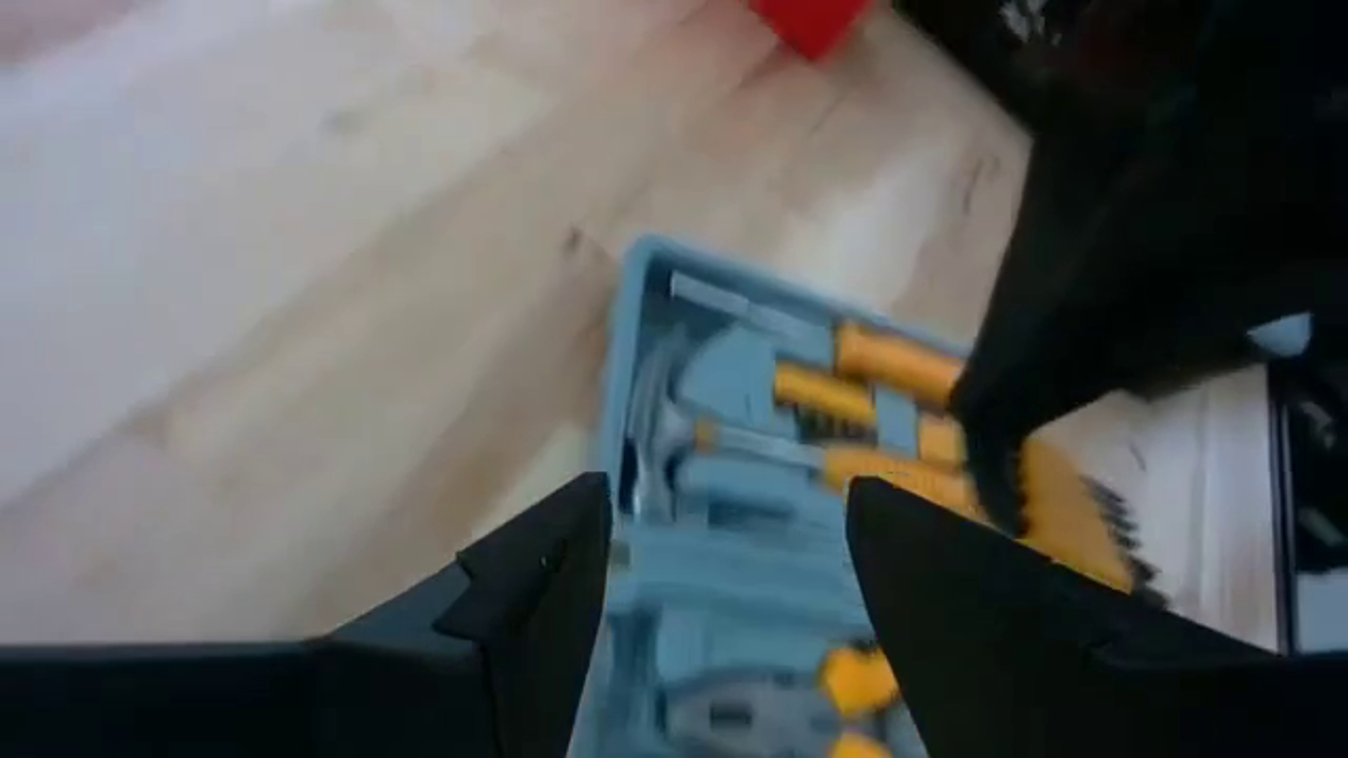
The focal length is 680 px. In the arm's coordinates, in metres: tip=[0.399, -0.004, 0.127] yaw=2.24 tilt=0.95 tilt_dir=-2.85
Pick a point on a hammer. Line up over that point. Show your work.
Hammer: pixel (666, 432)
Spot straight below the gripper: (521, 628)
Offset right in the picture ≈ 0.036 m
Offset up in the picture ≈ 0.065 m
Picture right, in the arm's axes = (cos(yaw), sin(yaw)) = (cos(2.24), sin(2.24)) = (-0.620, 0.784)
Picture up, in the arm's axes = (-sin(yaw), cos(yaw)) = (-0.784, -0.620)
Move = offset right × picture right + offset up × picture up = 0.036 × (-0.620, 0.784) + 0.065 × (-0.784, -0.620) = (-0.073, -0.012) m
New position = tip + move = (0.399, -0.004) + (-0.073, -0.012) = (0.326, -0.016) m
Length of the move = √((-0.073)² + (-0.012)²) = 0.074 m
Already lined up (within 0.02 m)? 0.074 ≥ 0.02, so no
